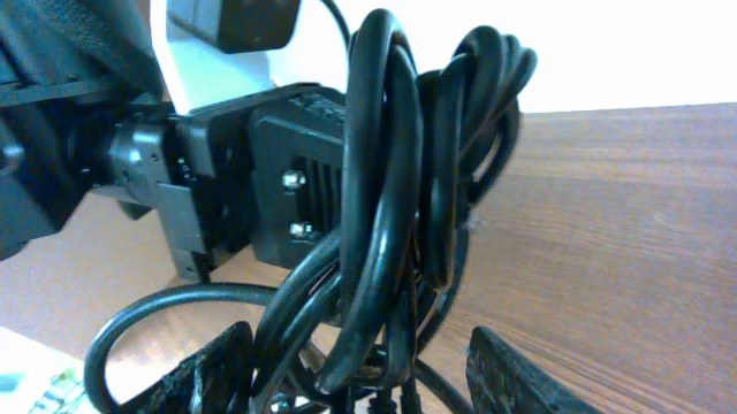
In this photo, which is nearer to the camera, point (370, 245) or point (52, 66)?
point (370, 245)

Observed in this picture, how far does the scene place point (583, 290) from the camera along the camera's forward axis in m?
0.41

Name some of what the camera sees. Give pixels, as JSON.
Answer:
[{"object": "cords", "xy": [380, 207]}]

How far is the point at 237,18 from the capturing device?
0.13 metres

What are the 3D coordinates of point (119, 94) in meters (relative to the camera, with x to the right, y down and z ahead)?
(-0.115, -0.052, 0.173)

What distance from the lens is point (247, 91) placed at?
0.16 metres

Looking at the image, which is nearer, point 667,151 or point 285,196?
point 285,196

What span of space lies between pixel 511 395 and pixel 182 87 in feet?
0.47

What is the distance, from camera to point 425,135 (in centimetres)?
7.1

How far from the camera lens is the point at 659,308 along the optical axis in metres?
0.36

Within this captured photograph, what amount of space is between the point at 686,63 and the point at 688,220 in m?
0.21

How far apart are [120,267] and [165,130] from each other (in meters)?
0.90

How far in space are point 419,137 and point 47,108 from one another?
0.18 m

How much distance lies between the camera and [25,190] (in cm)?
16.5

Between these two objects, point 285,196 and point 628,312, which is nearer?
point 285,196

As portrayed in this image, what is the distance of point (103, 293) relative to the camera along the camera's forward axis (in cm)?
84.3

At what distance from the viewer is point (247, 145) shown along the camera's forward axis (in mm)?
139

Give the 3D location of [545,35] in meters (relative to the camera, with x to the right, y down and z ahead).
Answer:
(0.262, -0.249, 0.539)
